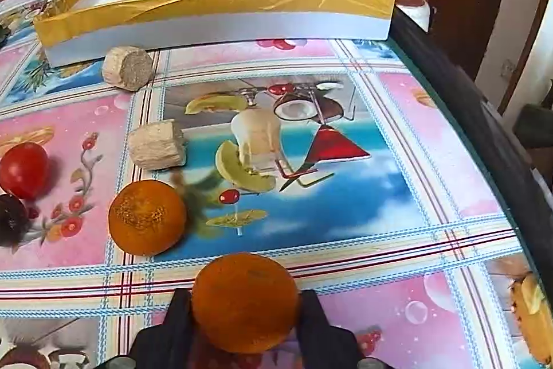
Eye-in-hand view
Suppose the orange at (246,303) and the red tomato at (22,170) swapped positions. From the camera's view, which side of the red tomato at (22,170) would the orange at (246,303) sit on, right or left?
Left
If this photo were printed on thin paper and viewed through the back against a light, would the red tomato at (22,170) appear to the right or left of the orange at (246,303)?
Right
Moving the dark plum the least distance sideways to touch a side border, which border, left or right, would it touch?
Left
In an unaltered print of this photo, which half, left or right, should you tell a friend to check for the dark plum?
Left
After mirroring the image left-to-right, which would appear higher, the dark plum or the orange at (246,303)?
The dark plum
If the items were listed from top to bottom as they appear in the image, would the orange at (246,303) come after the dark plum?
Yes
